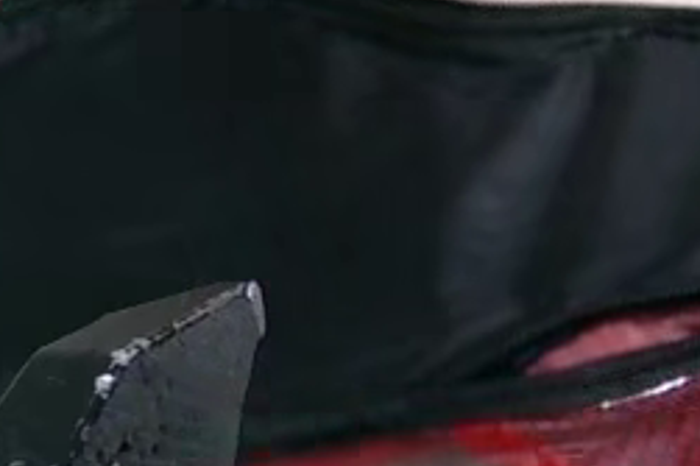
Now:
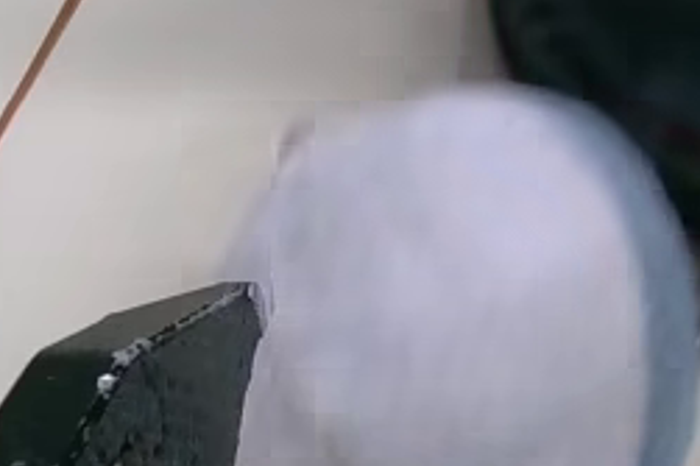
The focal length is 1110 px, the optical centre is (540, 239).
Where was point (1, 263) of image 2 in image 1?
out of view
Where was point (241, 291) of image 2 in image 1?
on the gripper
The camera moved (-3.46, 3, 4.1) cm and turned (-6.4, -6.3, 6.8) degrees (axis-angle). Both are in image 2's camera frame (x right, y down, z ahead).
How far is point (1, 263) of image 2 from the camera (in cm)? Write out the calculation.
Same point in image 1: out of view, so can't triangulate
Depth ~ 21.3 cm
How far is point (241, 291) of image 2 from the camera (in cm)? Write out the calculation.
Same point in image 1: it moves with the camera, so can't triangulate
Depth ~ 9.7 cm
